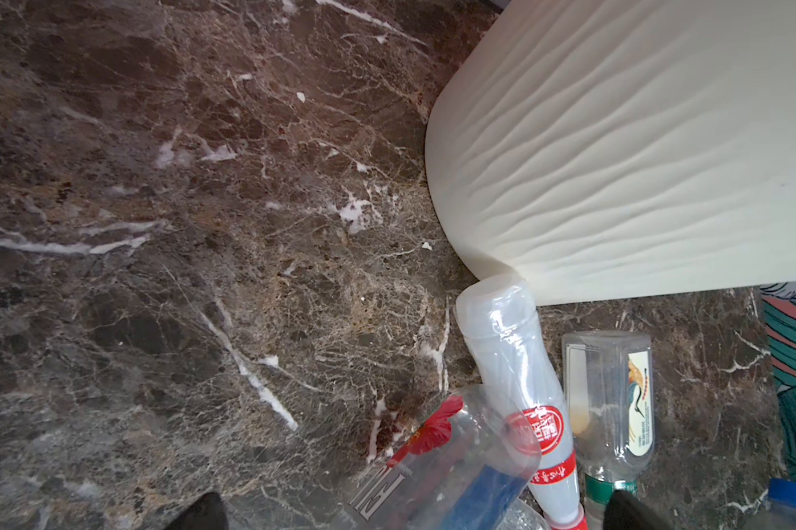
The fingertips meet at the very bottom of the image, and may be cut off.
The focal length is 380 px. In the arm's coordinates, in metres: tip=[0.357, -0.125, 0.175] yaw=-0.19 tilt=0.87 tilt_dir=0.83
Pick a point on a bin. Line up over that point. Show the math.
Bin: pixel (704, 140)
Going straight down, the gripper lands at: (273, 443)
Error right in the picture ≈ 0.120 m
Error up in the picture ≈ 0.120 m
Picture right, in the arm's axes = (cos(yaw), sin(yaw)) = (cos(-0.19), sin(-0.19)) = (0.982, -0.189)
Picture up, in the arm's axes = (-sin(yaw), cos(yaw)) = (0.189, 0.982)
Move = error right * picture right + error up * picture up = 0.120 * (0.982, -0.189) + 0.120 * (0.189, 0.982) = (0.141, 0.095) m
Target = tip + move = (0.357, -0.125) + (0.141, 0.095) = (0.498, -0.030) m
Length of the move = sqrt(0.141^2 + 0.095^2) = 0.170 m
Lined up before the move (within 0.02 m)? 0.170 >= 0.02, so no
